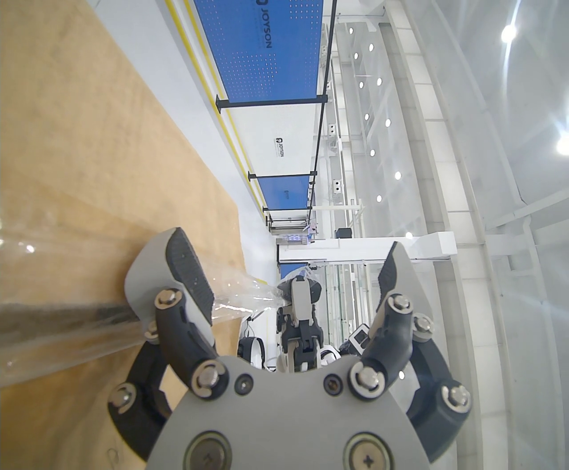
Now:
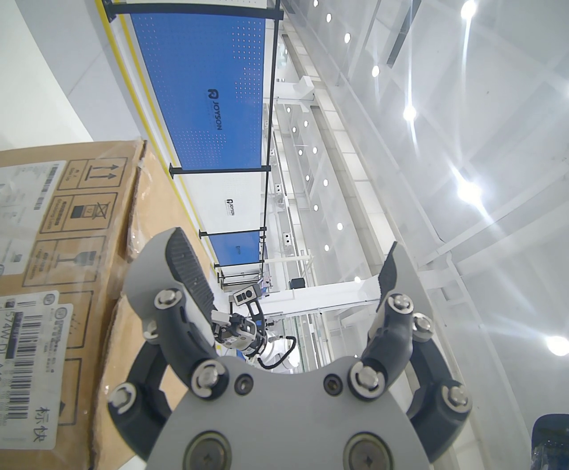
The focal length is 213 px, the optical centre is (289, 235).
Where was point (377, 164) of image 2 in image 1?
[458, 100]
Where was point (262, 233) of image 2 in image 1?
[312, 178]
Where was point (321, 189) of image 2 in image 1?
[381, 131]
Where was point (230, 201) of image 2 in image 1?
[280, 140]
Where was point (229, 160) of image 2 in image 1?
[279, 88]
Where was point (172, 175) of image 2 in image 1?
[219, 109]
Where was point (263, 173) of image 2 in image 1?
[318, 107]
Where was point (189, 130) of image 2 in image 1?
[234, 51]
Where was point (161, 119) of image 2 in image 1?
[203, 39]
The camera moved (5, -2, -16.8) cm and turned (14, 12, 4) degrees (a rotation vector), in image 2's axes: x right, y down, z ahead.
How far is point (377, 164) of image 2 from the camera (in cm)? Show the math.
In image 1: (458, 100)
Lens distortion: too large to triangulate
Estimated depth ≈ 579.4 cm
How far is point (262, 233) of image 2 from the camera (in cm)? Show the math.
In image 1: (312, 178)
Lens distortion: small
With the camera's turn undone = (312, 178) rotated by (-14, -12, -4) degrees = (265, 232)
Parallax in x = 265 − 262 = 3 px, too small to triangulate
Estimated depth ≈ 381.0 cm
